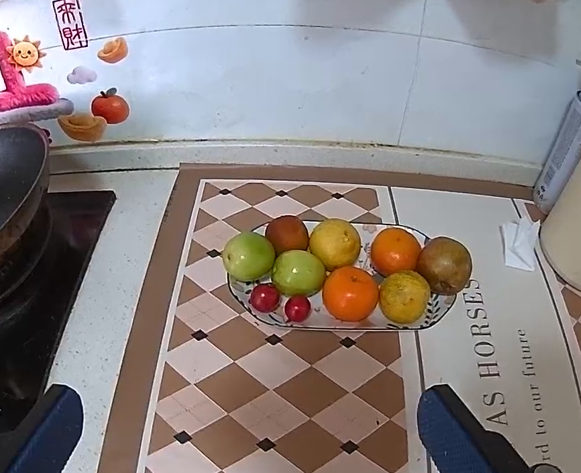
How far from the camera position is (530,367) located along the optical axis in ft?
1.404

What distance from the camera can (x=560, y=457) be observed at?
0.349 meters

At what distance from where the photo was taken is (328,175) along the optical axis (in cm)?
64.2

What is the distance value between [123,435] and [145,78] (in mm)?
471

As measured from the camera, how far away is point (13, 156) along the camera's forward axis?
483mm

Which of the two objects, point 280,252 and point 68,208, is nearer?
point 280,252

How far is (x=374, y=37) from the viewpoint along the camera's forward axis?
49.8cm

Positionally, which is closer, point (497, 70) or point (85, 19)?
point (85, 19)

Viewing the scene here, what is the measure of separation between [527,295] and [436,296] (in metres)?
0.154

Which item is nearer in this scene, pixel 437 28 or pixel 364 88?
pixel 437 28

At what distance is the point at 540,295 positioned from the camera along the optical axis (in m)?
0.501

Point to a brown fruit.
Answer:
[445,266]

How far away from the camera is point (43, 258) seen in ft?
1.660

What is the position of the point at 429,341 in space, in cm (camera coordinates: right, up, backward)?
(16.4, -12.0, -45.2)

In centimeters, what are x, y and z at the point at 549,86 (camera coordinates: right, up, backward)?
(40.9, 23.9, -52.2)

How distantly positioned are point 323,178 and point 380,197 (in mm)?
94

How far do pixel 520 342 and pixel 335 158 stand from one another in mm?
385

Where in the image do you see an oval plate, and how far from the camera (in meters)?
(440, 312), 0.451 meters

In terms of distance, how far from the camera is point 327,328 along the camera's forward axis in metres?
0.429
